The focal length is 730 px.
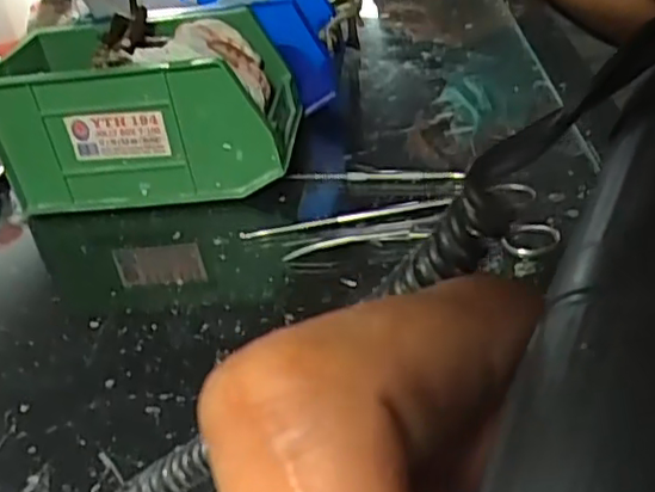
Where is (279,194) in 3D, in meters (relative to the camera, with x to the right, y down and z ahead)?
(-0.028, -0.031, 0.433)

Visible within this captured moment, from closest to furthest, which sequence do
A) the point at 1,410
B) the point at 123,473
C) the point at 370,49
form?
the point at 123,473 → the point at 1,410 → the point at 370,49

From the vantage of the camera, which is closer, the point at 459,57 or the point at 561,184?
the point at 561,184

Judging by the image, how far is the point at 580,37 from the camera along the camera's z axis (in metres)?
0.76

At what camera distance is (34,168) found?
1.440 feet

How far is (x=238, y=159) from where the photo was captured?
42.7cm

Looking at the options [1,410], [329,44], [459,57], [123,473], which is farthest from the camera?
[459,57]

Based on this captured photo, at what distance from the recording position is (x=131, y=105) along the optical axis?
1.353ft

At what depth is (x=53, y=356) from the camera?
0.34m

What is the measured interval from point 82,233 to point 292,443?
1.358 ft

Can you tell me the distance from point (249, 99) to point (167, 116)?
47 mm

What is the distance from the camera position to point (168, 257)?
46.3cm

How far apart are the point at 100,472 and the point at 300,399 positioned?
9.15 inches

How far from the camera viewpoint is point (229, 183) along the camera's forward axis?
1.428 ft

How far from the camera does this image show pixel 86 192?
446 millimetres

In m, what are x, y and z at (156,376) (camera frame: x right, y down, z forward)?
(-0.073, 0.056, 0.315)

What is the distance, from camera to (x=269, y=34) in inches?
19.04

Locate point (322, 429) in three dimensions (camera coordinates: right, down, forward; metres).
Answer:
(0.000, 0.018, 0.071)

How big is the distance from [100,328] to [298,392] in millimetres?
298

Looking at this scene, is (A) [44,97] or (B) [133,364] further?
(A) [44,97]

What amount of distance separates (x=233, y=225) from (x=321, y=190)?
0.06m

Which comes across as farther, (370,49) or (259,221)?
(370,49)

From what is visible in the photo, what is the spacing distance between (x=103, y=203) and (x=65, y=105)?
0.06 meters
